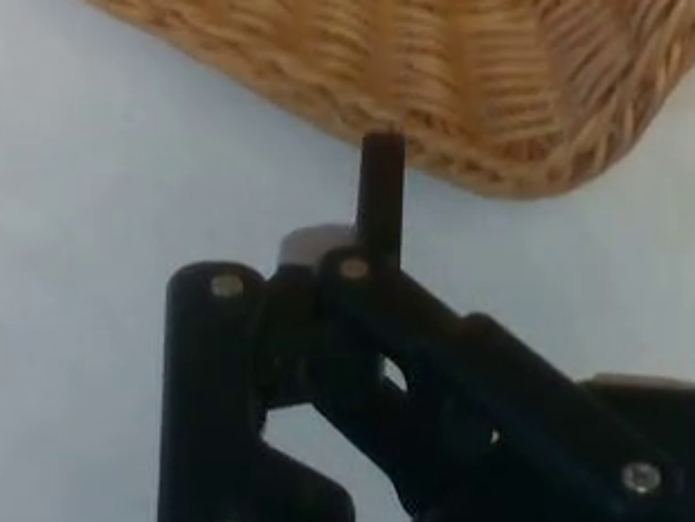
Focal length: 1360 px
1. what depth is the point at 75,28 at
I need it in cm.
Depth: 43.0 centimetres.
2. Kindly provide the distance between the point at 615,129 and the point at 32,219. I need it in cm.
roughly 20.5 centimetres
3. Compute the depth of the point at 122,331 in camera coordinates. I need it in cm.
Its depth is about 48.7 centimetres.
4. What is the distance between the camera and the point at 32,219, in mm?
Maybe 467 millimetres.
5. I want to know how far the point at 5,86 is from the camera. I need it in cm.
44.3 centimetres or so.
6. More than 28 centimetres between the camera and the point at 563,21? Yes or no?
Yes.
